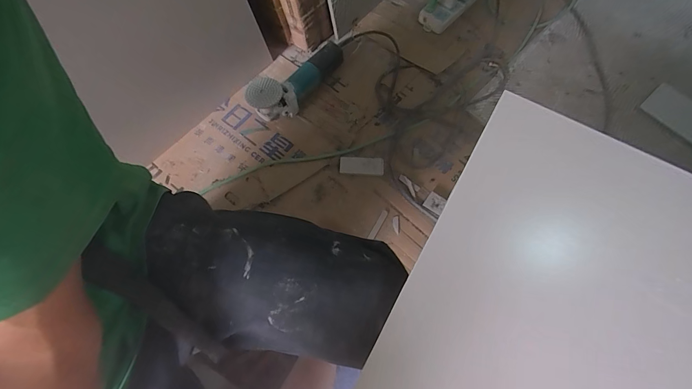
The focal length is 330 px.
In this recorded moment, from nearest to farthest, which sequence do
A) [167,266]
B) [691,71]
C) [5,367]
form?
[5,367], [167,266], [691,71]

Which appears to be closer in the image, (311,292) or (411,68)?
(311,292)

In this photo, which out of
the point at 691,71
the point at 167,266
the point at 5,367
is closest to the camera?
the point at 5,367

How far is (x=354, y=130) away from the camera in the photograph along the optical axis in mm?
737

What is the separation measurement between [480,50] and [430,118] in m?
0.213

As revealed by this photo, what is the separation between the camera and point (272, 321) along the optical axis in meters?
0.306

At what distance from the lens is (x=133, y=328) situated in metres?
0.344

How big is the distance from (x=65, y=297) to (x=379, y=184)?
1.782 ft

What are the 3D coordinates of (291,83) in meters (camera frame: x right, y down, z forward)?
(-0.117, -0.240, 0.702)

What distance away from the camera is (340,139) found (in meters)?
0.730

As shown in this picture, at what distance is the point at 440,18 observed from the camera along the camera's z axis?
0.760 m

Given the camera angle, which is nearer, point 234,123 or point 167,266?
point 167,266

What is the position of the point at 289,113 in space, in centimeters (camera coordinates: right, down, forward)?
(-12.5, -17.9, 72.2)

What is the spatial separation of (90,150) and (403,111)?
0.618 metres

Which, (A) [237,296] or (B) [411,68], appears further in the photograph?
(B) [411,68]

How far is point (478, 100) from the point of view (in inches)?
28.70

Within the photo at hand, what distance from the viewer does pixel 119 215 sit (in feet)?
1.105

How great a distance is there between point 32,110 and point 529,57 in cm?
88.6

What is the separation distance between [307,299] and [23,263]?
0.195 metres

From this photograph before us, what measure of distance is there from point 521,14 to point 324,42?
621 mm

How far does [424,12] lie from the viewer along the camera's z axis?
0.762m

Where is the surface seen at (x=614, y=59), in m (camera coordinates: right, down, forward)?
(0.608, -0.306, 0.738)

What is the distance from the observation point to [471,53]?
0.769 metres
